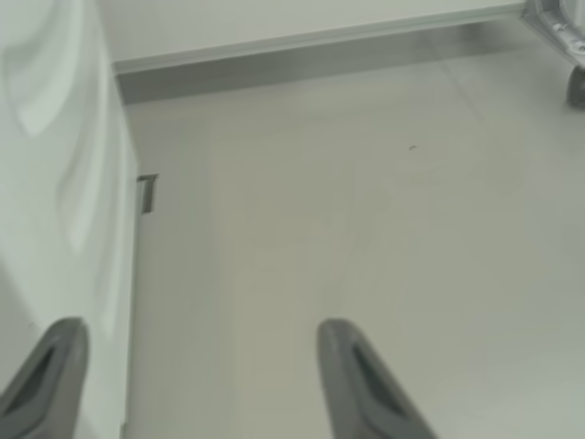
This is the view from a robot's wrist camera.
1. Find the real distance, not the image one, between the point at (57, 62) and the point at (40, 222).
5.6 inches
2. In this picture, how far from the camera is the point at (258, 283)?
22.7 inches
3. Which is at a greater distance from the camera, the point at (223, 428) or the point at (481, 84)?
The point at (481, 84)
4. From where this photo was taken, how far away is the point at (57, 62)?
15.3 inches
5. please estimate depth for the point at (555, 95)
32.7 inches
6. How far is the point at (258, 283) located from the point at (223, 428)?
6.4 inches
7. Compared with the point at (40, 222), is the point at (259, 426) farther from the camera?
Yes
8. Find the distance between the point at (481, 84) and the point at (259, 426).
23.2 inches
